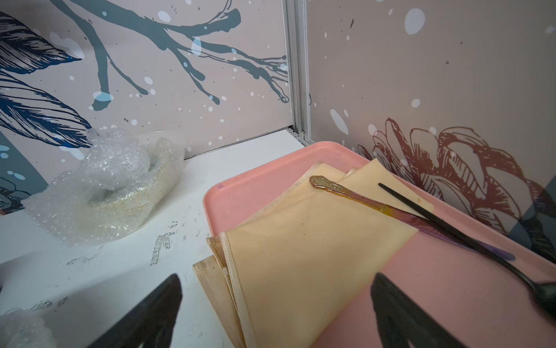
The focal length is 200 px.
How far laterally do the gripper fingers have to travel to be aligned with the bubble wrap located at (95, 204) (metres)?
0.226 metres left, approximately.
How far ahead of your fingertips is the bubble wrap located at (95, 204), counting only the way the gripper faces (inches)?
About 5.3 inches.
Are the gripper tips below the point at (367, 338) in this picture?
No.
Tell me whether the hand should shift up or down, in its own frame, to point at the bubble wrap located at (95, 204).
Shift down.
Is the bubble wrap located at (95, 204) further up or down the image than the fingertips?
In the image, the bubble wrap located at (95, 204) appears further up.
